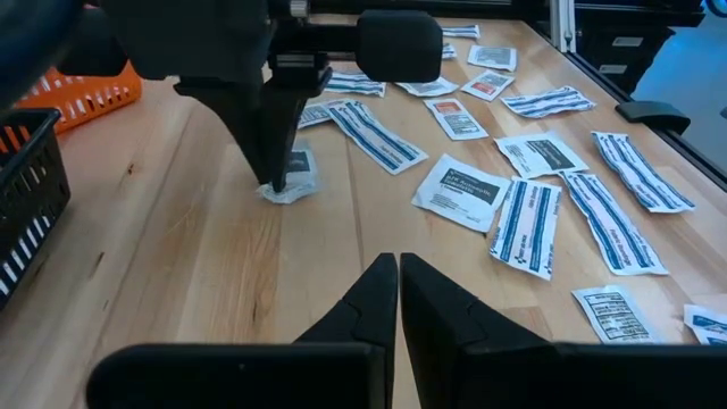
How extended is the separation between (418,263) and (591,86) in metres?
0.389

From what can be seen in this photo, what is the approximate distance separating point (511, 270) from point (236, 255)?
153mm

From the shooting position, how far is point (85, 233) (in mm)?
205

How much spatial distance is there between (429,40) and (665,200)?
0.214 metres

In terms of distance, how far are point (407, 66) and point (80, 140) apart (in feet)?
0.804

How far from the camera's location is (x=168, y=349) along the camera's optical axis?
0.035m

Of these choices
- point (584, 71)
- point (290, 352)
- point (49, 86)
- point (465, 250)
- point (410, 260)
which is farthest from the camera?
point (584, 71)

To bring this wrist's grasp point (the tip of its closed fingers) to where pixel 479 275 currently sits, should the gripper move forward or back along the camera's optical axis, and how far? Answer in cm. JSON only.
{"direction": "forward", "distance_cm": 9.2}

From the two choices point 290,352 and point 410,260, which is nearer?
point 290,352

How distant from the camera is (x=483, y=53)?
423mm

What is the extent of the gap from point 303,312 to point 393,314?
12.0 centimetres

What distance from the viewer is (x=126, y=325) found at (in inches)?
6.65

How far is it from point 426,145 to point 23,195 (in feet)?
0.791

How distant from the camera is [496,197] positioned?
247 mm

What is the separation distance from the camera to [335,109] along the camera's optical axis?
0.307 m

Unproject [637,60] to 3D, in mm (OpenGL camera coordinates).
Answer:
(429, 232, -574)

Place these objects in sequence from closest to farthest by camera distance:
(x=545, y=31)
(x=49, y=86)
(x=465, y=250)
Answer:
(x=465, y=250) < (x=49, y=86) < (x=545, y=31)

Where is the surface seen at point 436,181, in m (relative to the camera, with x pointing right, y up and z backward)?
(0.049, 0.018, -0.254)

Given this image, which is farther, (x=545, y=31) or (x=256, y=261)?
(x=545, y=31)

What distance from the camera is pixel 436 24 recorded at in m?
0.167

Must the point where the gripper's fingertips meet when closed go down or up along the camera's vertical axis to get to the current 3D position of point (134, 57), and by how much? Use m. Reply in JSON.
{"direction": "up", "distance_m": 0.071}

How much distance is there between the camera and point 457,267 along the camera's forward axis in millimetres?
204

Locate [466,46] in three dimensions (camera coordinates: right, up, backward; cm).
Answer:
(12.1, 19.5, -44.0)

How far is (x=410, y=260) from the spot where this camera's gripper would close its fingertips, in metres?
0.011

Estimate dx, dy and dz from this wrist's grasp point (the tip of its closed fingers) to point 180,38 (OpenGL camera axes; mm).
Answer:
(-72, 76, -12)

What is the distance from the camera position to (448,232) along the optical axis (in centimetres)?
22.3

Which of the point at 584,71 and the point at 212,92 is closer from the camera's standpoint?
the point at 212,92
